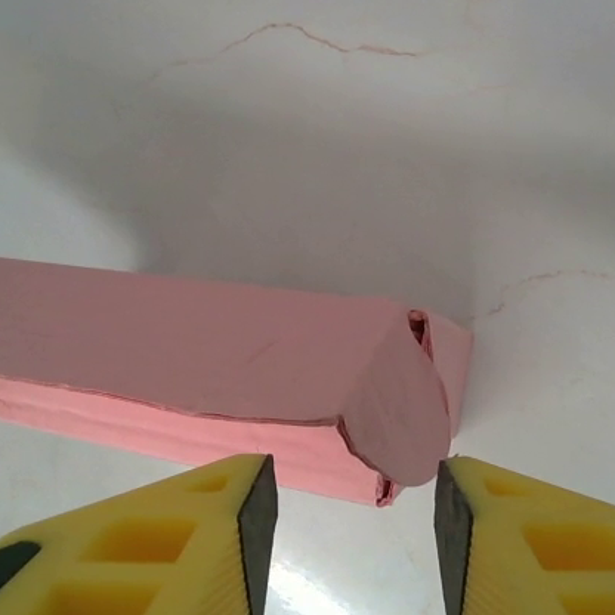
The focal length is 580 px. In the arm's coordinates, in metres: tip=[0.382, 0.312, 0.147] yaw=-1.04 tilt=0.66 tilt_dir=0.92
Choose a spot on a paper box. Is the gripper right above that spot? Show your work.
Paper box: pixel (158, 342)
Spot straight below the gripper: (405, 445)
Gap right in the image ≈ -0.055 m
Gap up in the image ≈ 0.023 m
Image right, in the arm's axes = (cos(yaw), sin(yaw)) = (cos(-1.04), sin(-1.04)) = (0.506, -0.862)
Image up, in the arm's axes = (-sin(yaw), cos(yaw)) = (0.862, 0.506)
Move = gap right · image right + gap up · image up = -0.055 · (0.506, -0.862) + 0.023 · (0.862, 0.506) = (-0.008, 0.059) m
New position = tip + move = (0.382, 0.312) + (-0.008, 0.059) = (0.374, 0.371) m
Length of the move = √((-0.008)² + 0.059²) = 0.060 m
Lined up (within 0.02 m)? 0.060 ≥ 0.02, so no
